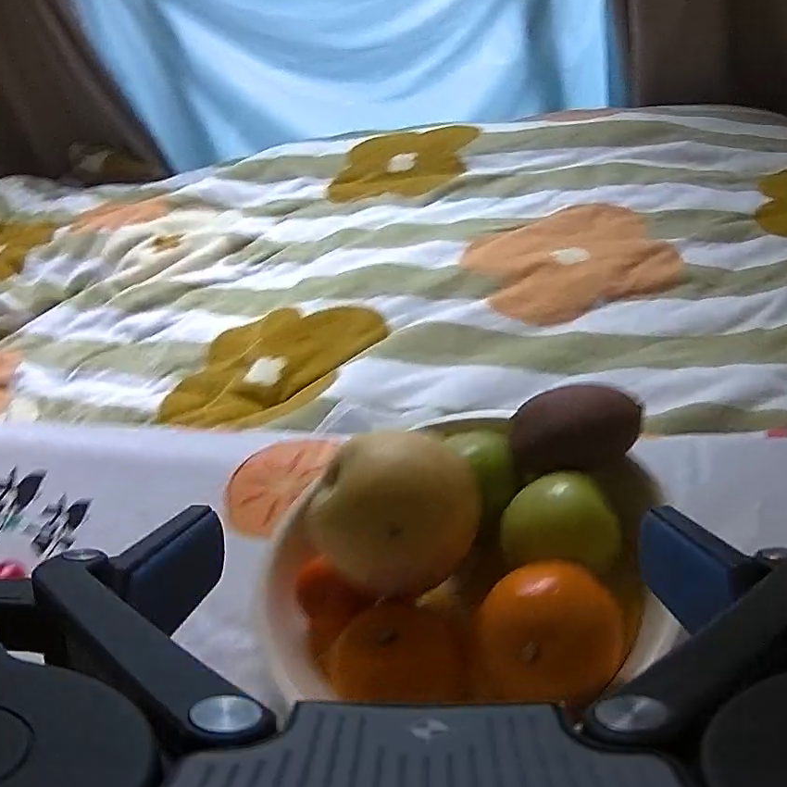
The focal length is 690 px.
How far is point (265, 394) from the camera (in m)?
0.81
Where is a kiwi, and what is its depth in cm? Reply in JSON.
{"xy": [575, 426], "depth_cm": 31.9}
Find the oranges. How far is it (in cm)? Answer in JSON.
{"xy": [543, 630], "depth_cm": 24.5}
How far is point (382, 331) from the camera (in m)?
0.85
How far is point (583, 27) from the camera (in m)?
1.45
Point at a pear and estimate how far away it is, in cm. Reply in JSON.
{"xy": [394, 514], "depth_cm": 26.5}
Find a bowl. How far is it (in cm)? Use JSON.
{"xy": [288, 569], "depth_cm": 32.9}
